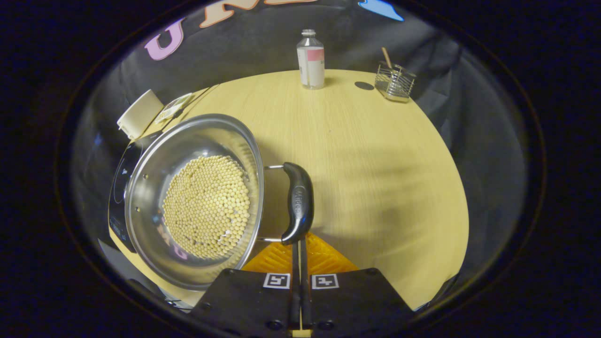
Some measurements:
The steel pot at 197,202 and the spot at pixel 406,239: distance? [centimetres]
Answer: I get 32.4 centimetres.
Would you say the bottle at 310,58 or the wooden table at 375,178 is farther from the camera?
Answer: Looks like the bottle.
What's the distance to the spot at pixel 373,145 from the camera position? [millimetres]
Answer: 234 millimetres, roughly.
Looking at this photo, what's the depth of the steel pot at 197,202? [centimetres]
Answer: Looks like 19.8 centimetres.
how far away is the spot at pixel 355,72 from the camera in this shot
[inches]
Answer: 15.6 inches, roughly.
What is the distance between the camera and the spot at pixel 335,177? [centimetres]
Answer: Approximately 21.1 centimetres.
